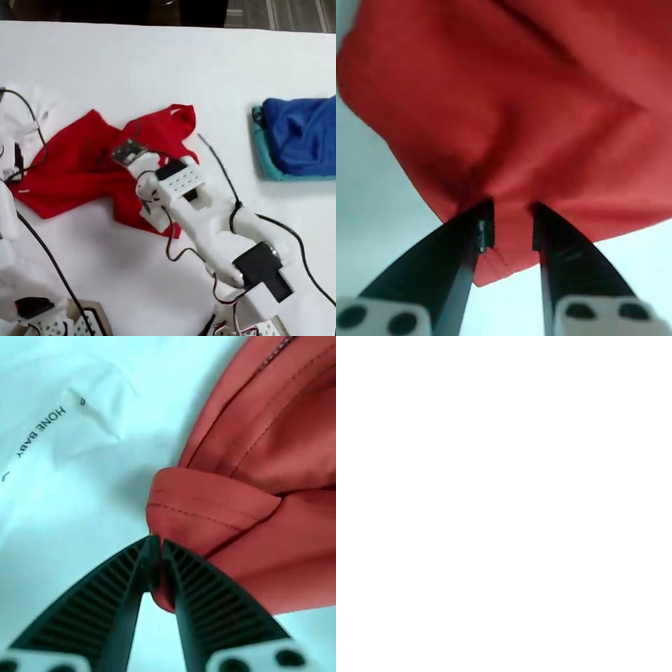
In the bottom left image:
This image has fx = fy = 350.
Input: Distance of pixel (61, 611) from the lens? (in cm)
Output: about 9.4 cm
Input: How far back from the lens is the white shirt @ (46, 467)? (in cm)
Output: about 15.2 cm
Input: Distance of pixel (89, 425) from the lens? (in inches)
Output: about 5.6 in
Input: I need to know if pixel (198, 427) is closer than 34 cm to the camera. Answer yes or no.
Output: yes
